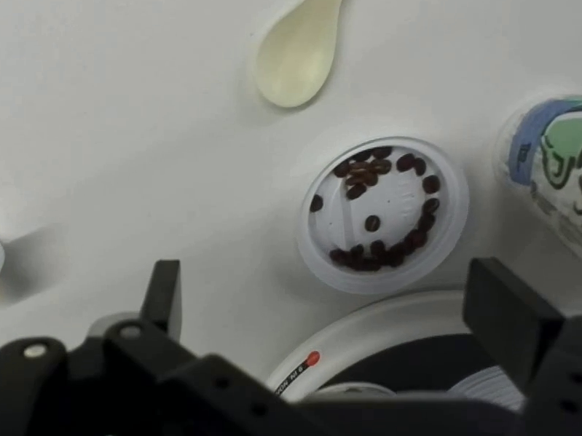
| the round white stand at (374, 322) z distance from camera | 32 centimetres |
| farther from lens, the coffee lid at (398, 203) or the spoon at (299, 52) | the coffee lid |
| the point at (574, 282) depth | 35 centimetres |
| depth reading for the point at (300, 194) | 29 centimetres |
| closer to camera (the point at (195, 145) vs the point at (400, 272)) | the point at (195, 145) |
